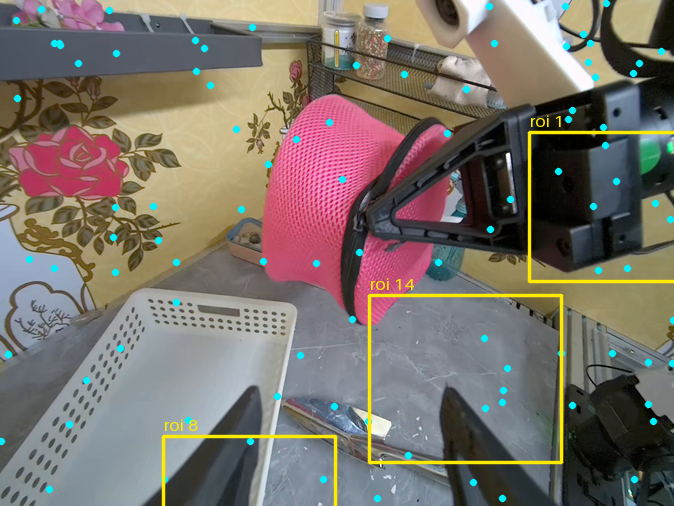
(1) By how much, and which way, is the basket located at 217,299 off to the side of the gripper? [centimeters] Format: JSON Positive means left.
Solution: {"left_cm": 20.9}
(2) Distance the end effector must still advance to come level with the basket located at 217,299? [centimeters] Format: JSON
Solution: {"value_cm": 31.6}
